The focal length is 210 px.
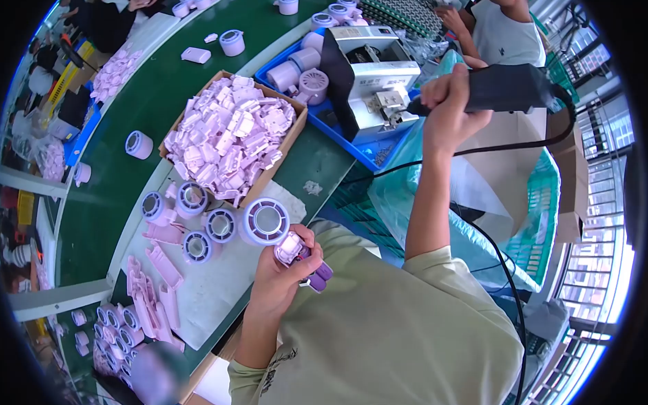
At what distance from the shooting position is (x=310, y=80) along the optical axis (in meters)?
0.34

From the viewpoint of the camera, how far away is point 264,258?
0.849 ft

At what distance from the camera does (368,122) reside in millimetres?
316

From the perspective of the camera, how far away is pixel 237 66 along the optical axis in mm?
429

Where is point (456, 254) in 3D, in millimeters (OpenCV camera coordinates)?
(287, 113, 384)

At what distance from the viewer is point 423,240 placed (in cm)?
29.2

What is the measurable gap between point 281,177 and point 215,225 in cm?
14.5

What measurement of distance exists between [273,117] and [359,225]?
931 millimetres

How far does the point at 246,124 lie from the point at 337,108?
0.589 feet

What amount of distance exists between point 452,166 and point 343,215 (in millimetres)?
633

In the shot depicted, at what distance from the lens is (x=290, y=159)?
384mm

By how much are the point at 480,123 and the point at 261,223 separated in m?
0.27

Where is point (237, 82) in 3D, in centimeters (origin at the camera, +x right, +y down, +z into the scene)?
(-15.3, -21.3, 30.9)

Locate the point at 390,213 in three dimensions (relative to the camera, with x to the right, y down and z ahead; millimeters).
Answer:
(152, 26, 472)

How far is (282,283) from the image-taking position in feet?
0.74

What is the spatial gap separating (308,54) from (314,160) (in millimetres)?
228

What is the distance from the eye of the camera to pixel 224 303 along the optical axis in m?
0.34

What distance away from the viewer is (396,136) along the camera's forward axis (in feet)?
1.32
